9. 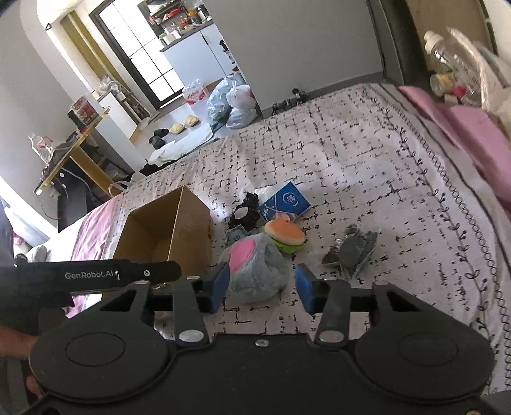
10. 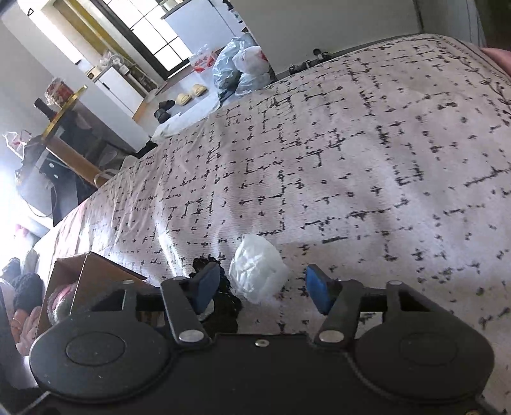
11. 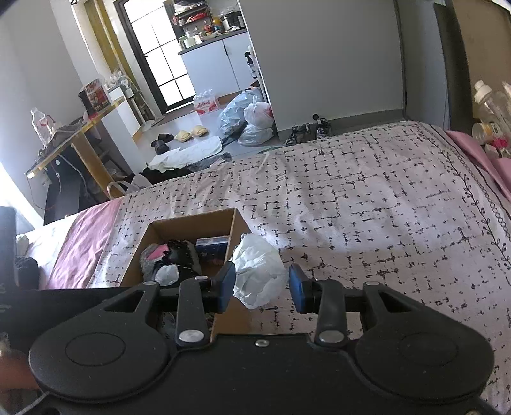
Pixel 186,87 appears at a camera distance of 275 cm.
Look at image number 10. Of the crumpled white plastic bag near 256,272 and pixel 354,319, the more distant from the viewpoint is the crumpled white plastic bag near 256,272.
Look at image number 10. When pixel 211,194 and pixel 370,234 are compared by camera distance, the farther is pixel 211,194.
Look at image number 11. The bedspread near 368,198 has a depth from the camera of 39 cm.
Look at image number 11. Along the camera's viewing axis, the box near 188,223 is 34 cm out.
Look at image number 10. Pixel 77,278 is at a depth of 24 cm.
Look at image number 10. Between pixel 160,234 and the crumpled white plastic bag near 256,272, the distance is 18 cm.
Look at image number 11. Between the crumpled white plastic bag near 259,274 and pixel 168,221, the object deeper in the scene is pixel 168,221.
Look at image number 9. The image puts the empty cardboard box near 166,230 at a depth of 46 cm.
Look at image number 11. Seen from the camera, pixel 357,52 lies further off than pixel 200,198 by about 59 cm.
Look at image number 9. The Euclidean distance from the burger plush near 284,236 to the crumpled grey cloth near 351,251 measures 9 cm.
